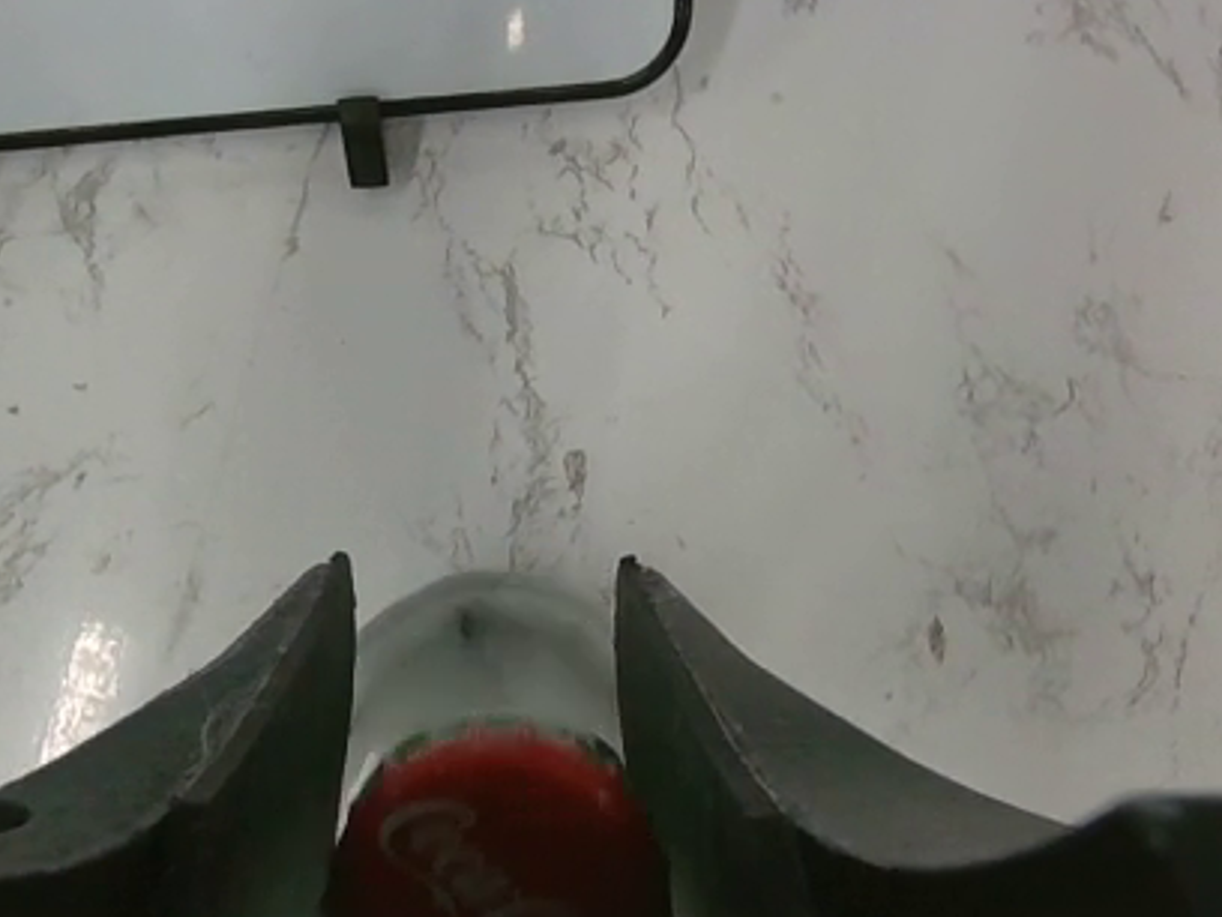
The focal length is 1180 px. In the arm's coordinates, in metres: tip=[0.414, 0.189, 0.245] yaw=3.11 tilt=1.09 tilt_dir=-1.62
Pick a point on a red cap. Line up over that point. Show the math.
Red cap: pixel (498, 903)
Where the gripper would land: (473, 659)
Error right in the image ≈ 0.000 m
Error up in the image ≈ -0.029 m
Image right, in the arm's axes = (cos(yaw), sin(yaw)) = (cos(3.11), sin(3.11)) = (-1.000, 0.032)
Image up, in the arm's axes = (-sin(yaw), cos(yaw)) = (-0.032, -1.000)
Move = error right × image right + error up × image up = 0.000 × (-1.000, 0.032) + (-0.029) × (-0.032, -1.000) = (0.001, 0.029) m
Target = tip + move = (0.414, 0.189) + (0.001, 0.029) = (0.415, 0.218) m
Distance to move = √(0.001² + 0.029²) = 0.029 m
Lined up to begin with (within 0.02 m)? 0.029 ≥ 0.02, so no
